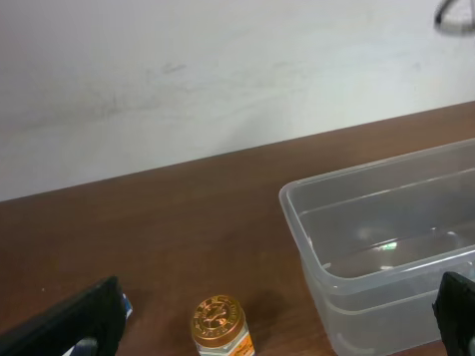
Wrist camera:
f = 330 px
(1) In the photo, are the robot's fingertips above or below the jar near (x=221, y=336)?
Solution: above
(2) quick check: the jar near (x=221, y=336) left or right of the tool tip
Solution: left
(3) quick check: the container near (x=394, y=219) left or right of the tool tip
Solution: right
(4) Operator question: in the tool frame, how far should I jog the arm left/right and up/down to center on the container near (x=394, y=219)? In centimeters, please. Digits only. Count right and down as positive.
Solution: [11.7, 11.7]
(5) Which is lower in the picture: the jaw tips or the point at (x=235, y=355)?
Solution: the point at (x=235, y=355)
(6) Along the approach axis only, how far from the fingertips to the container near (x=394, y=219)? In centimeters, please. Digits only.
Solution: 21.5
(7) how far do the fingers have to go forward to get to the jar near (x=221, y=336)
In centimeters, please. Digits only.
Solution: 8.3
